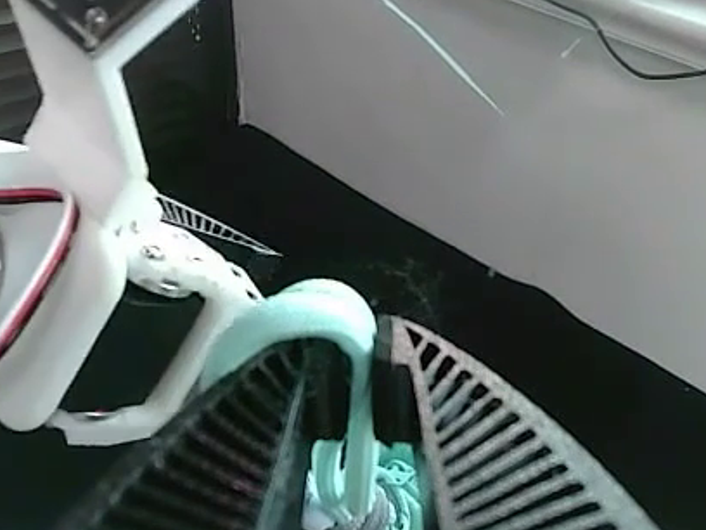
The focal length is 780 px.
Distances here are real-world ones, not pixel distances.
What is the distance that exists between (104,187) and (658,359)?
0.449 metres

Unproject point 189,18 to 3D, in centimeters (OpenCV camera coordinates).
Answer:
(-15.0, -22.7, 72.0)

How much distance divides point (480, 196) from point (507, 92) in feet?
0.321

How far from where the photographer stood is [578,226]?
53.4cm

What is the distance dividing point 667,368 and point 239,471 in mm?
495

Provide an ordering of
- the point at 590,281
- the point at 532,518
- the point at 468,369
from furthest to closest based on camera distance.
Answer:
the point at 590,281 → the point at 468,369 → the point at 532,518

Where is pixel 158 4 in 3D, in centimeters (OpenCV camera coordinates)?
(-3.6, -4.8, 14.5)

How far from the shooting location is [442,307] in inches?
24.58

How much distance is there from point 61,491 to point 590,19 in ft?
1.389

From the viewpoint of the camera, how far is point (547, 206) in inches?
21.55

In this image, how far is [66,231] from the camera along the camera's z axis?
0.195m

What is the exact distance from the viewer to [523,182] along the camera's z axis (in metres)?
0.554

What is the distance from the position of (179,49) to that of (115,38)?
620mm

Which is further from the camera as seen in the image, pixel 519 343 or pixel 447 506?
pixel 519 343

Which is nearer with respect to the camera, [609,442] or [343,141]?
[609,442]

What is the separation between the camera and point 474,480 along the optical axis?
94mm

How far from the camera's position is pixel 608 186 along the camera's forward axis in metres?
0.499

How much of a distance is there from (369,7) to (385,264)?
21.1cm

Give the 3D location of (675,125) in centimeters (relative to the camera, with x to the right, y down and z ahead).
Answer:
(18.8, -8.1, 43.9)

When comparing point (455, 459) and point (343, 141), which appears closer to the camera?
point (455, 459)

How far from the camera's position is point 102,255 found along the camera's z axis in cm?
19.6

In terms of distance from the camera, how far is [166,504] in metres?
0.094

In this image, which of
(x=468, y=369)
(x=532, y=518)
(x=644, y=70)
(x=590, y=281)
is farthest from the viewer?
(x=590, y=281)
